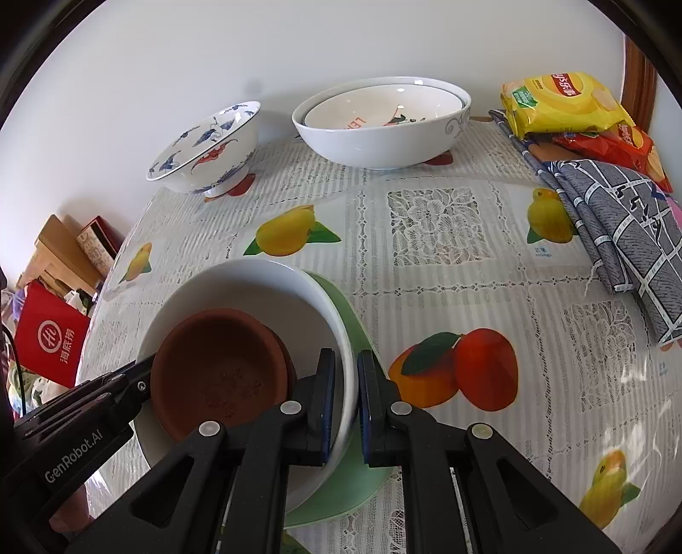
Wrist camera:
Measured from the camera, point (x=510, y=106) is 21.7 centimeters away.
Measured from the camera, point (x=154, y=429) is 9.6 centimeters away.
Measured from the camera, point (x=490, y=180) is 21.6 centimeters away.
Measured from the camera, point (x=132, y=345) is 21.2 centimeters away.
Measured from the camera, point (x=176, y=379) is 10.7 centimeters away.
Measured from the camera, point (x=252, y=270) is 12.4 centimeters away.
